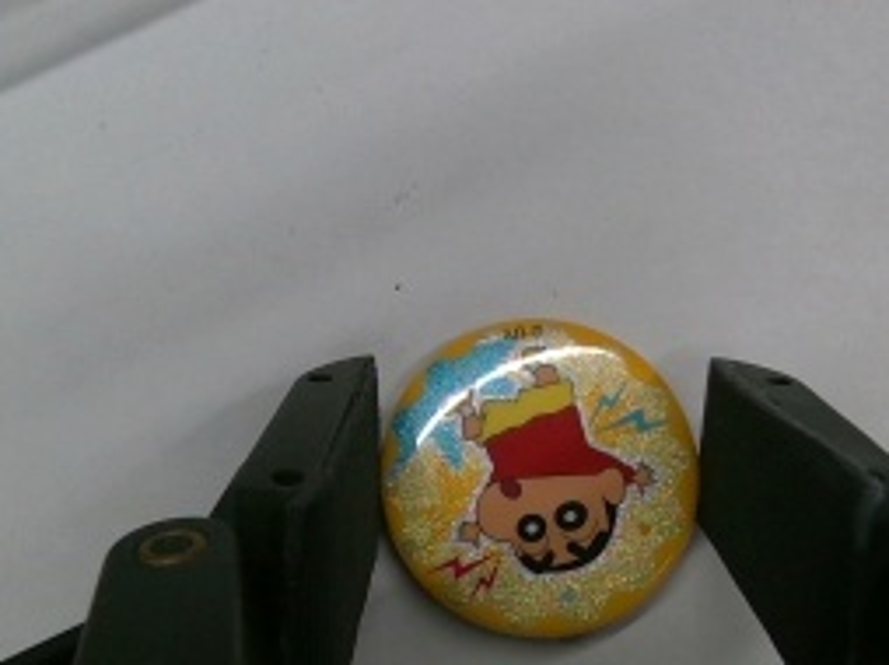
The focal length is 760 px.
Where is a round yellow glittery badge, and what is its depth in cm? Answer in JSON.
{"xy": [537, 456], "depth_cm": 10.4}
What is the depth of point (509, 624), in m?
0.10
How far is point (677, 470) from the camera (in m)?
0.09
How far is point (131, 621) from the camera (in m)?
0.06
